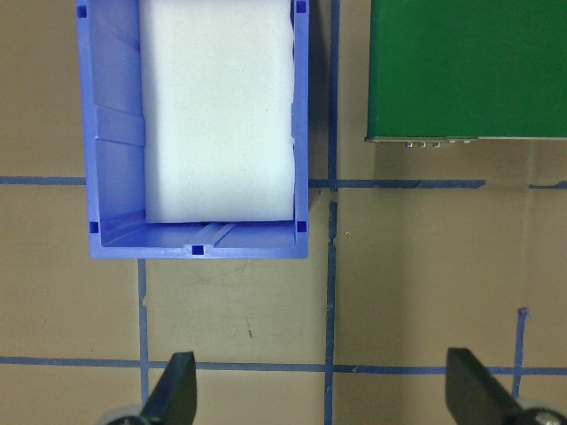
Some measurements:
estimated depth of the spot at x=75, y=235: 52.1 cm
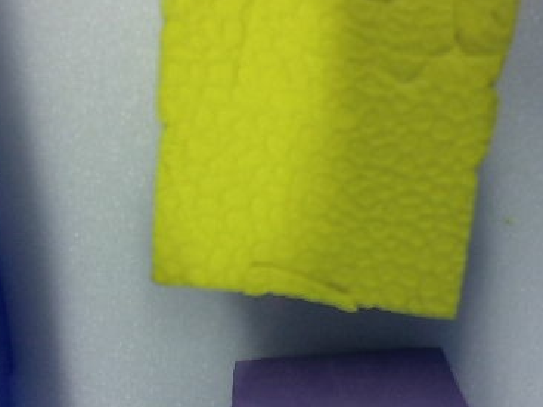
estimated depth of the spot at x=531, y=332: 19.0 cm
